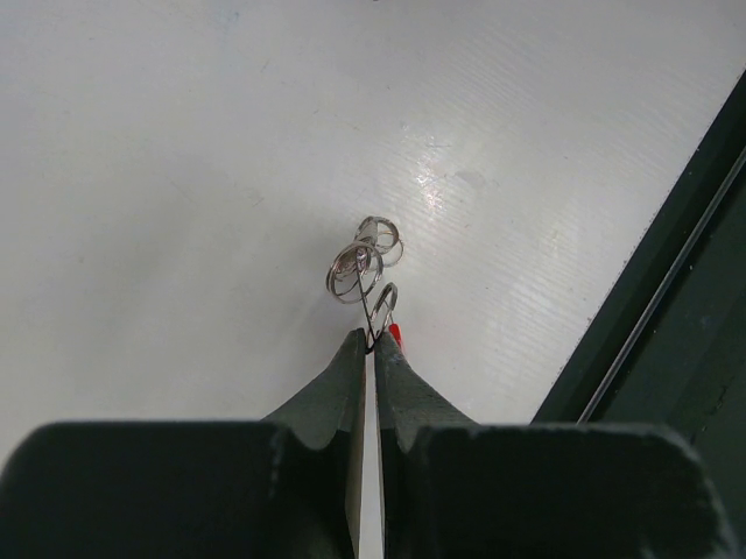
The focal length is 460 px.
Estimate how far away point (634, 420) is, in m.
0.30
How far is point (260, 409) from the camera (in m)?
0.29
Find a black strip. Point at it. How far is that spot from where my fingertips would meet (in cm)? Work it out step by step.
Where the fingertips would meet: at (370, 339), depth ≈ 14.9 cm
Black strip: at (695, 191), depth ≈ 30.2 cm
Ahead = object depth - fingertip depth = 30.2 - 14.9 = 15.3 cm
Right of the fingertips ≈ 21.5 cm
Down from the fingertips ≈ -8.1 cm
Distance = √(ahead² + right² + down²) = √(15.3² + 21.5² + (-8.1)²) = 27.6 cm
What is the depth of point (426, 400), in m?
0.09
